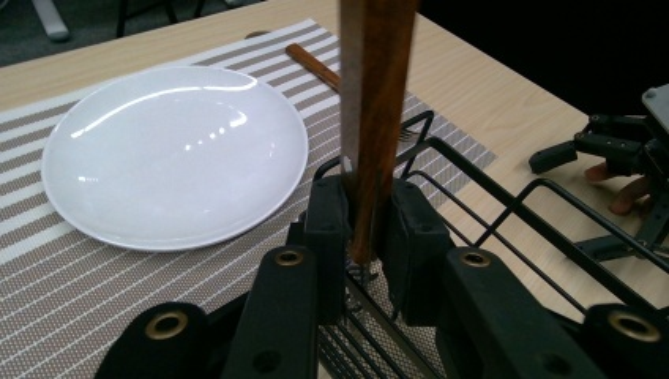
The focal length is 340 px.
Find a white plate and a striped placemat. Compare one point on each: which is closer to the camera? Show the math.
White plate: pixel (177, 149), depth ≈ 29.0 cm
Striped placemat: pixel (79, 285), depth ≈ 22.0 cm
Comparison: 22.0 < 29.0
Closer to the camera: striped placemat
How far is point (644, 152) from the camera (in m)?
0.271
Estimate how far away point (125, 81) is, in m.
0.312
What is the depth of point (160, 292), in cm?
22.4
